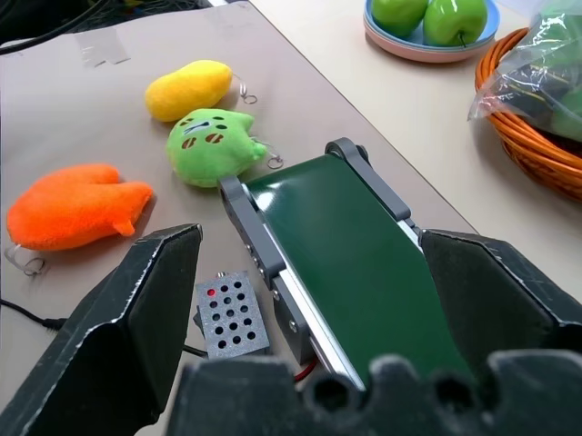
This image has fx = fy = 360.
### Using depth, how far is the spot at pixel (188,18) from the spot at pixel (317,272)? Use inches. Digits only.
20.5

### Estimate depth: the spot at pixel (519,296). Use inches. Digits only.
2.5

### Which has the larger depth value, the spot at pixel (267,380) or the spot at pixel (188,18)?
spot at pixel (188,18)

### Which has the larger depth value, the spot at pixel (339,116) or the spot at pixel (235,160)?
spot at pixel (339,116)

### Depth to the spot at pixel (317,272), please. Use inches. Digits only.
9.2

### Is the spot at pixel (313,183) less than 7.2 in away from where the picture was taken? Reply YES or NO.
NO

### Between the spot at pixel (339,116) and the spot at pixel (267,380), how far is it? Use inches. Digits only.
15.9

